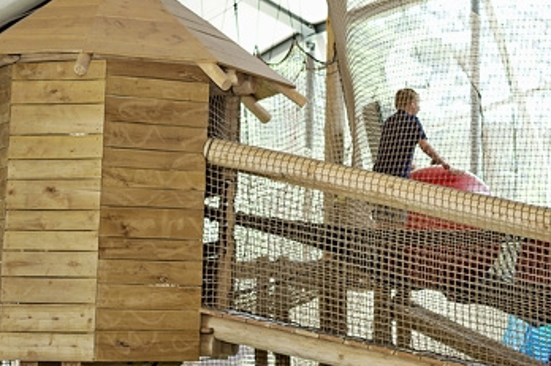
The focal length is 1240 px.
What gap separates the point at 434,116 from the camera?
26.7ft

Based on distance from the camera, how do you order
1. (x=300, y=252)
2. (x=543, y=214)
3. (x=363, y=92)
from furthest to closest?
(x=363, y=92) > (x=300, y=252) > (x=543, y=214)

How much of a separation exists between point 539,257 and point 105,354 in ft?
5.86

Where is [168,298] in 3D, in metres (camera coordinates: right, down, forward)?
(-0.44, 0.47, 5.20)

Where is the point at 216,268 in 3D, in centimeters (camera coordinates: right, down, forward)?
(-25, 36, 535)

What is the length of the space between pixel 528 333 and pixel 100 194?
1951 mm

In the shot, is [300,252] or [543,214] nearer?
[543,214]

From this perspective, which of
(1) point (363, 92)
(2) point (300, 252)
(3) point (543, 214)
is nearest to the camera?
(3) point (543, 214)

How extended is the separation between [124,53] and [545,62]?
300 cm

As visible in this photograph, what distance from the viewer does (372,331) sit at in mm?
5316

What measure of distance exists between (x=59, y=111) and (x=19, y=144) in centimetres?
21

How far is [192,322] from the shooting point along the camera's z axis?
523 centimetres

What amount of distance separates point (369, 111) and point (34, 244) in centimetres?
269

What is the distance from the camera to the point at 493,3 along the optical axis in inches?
293

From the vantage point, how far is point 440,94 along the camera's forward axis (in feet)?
26.3

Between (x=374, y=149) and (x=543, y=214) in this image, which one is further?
(x=374, y=149)

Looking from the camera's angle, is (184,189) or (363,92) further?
(363,92)

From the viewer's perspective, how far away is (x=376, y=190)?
4877 mm

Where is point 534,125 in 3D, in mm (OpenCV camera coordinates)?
(1613, -352, 7628)

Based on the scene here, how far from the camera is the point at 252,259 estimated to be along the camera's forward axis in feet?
18.0

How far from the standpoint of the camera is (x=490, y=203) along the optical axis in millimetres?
4729

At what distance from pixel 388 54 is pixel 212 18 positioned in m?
5.99

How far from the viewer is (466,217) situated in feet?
15.6
